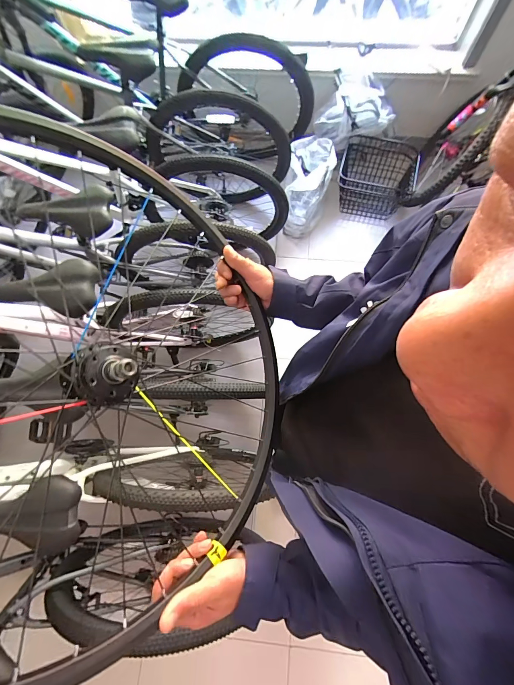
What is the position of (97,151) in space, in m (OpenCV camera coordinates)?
(-0.194, -0.233, 0.380)

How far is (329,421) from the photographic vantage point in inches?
13.73

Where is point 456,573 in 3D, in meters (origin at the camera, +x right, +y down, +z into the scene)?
(0.122, 0.142, 0.191)

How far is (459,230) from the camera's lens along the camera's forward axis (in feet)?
0.838

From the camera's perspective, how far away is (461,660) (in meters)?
0.164

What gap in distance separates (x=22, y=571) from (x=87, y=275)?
3.041ft

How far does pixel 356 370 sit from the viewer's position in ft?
1.054

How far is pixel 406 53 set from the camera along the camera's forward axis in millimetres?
1327

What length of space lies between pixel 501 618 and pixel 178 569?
0.351m

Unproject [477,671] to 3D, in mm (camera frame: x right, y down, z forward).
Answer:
(112, 167, 158)

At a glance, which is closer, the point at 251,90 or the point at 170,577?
the point at 170,577

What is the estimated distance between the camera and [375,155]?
5.063ft

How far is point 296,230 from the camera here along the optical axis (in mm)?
1677

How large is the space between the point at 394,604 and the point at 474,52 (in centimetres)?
185.6

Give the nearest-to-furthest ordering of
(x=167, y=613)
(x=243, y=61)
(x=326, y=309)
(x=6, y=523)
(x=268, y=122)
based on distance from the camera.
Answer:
(x=167, y=613), (x=326, y=309), (x=6, y=523), (x=268, y=122), (x=243, y=61)

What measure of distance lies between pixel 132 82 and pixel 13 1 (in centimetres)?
45.3

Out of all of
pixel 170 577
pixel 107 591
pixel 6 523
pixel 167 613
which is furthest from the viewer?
pixel 107 591

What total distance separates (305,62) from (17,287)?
1.462 m

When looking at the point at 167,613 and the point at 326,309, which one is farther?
the point at 326,309

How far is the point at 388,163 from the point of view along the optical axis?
61.31 inches

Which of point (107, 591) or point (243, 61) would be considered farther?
point (243, 61)

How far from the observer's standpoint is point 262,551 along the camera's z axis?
414 millimetres

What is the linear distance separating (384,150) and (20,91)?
1541 mm
